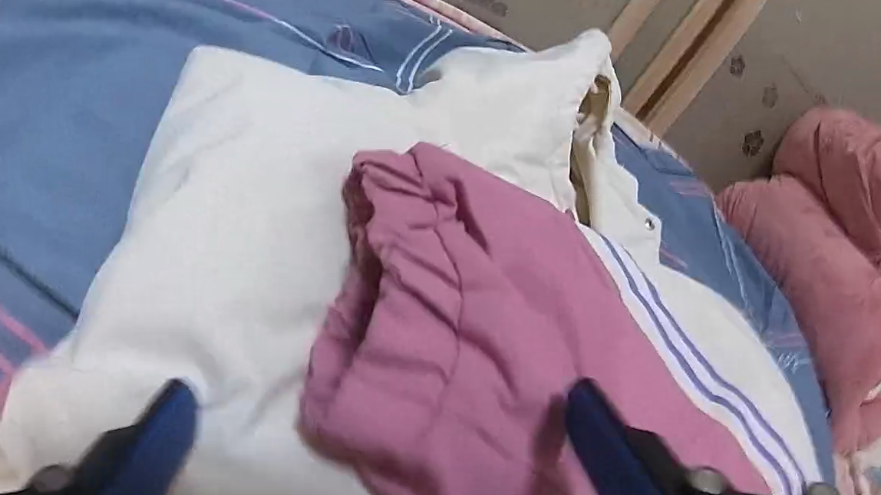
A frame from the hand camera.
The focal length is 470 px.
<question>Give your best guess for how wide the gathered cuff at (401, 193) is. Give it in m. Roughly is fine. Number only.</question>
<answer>0.04</answer>
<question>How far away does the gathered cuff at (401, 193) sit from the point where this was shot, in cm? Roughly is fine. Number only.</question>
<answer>16</answer>
